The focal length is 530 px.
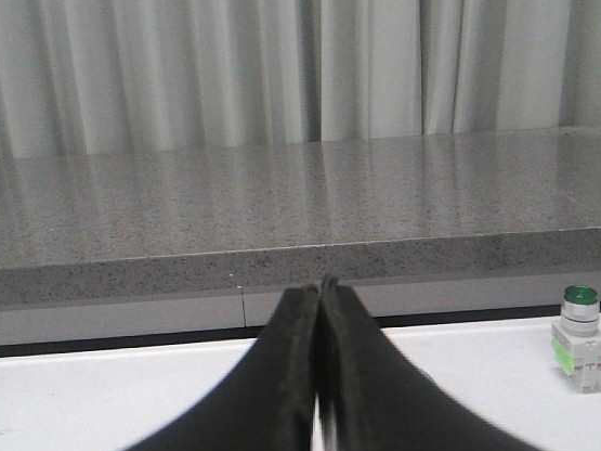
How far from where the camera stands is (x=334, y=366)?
9.5 cm

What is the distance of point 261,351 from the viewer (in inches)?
3.62

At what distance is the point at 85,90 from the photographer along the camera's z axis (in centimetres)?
105.0

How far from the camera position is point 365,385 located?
7.8 centimetres

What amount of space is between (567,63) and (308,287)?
113.5cm

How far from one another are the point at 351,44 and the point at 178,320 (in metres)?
0.707

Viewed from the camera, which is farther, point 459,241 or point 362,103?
point 362,103

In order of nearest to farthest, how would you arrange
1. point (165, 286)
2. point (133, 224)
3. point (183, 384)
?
point (183, 384), point (165, 286), point (133, 224)

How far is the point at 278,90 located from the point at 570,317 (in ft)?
2.539

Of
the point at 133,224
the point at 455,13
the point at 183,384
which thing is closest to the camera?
the point at 183,384

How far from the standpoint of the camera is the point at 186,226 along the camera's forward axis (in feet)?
1.991

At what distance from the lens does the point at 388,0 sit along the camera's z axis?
0.986 m

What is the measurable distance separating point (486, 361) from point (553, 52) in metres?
0.802

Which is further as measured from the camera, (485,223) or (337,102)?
(337,102)

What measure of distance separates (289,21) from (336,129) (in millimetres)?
230

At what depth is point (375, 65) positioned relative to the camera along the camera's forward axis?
103.8 cm

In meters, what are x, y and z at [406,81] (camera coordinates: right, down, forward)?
(0.211, -0.286, 1.041)

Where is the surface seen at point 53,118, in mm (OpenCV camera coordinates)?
(-507, -220, 1107)

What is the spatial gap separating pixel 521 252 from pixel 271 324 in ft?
1.535

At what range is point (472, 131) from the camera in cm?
105.3

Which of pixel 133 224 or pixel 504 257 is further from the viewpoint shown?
pixel 133 224

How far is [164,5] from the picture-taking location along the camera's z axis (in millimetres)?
1002

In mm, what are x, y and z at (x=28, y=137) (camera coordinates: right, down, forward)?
(-547, -179, 1090)
